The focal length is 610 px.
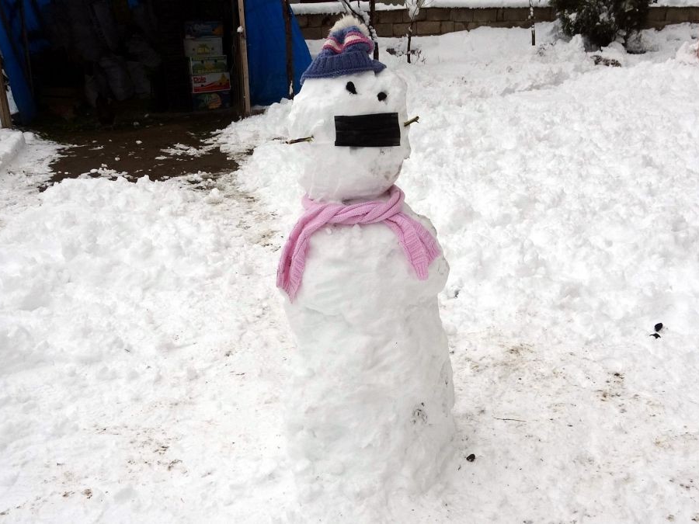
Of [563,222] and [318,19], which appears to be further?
[318,19]

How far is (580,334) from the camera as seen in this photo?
11.7 feet

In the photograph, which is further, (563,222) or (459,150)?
(459,150)

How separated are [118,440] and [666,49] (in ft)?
38.3

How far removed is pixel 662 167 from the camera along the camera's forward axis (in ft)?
16.1

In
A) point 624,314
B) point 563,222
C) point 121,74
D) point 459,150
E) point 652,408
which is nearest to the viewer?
point 652,408

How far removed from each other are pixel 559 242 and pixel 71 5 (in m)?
9.49

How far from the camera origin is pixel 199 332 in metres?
3.85

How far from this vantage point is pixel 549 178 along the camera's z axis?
16.8 feet

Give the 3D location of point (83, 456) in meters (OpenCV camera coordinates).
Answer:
(-1.27, 0.93, 2.89)

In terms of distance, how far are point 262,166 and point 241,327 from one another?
342cm

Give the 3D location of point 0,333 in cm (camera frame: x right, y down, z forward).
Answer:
(-207, 42, 358)

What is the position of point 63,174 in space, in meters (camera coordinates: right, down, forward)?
(-3.46, -1.06, 7.32)

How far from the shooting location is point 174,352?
3.67 meters

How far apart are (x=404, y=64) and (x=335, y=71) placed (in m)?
9.59

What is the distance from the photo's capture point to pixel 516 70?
9782 millimetres

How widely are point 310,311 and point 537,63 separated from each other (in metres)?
9.10

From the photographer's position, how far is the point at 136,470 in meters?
2.79

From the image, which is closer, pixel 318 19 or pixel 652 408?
pixel 652 408

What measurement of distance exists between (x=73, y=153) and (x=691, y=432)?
7933 millimetres

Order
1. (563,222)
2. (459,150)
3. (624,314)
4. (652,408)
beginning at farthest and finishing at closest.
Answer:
(459,150) > (563,222) > (624,314) > (652,408)

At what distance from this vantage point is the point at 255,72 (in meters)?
10.2

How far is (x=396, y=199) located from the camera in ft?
7.71
